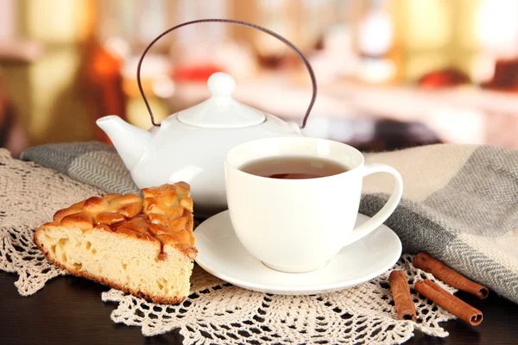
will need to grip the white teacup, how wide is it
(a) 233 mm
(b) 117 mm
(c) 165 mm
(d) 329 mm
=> b
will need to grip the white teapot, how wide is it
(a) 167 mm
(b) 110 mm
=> a
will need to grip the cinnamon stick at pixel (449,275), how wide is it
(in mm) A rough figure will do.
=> 11 mm
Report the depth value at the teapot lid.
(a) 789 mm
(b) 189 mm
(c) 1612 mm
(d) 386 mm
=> a
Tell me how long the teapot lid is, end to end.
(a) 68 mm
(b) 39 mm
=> a
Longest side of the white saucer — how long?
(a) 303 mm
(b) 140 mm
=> b
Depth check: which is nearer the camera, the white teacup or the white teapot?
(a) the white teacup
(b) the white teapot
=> a
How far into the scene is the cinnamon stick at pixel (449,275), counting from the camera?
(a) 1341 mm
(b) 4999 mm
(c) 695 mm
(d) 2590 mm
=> c
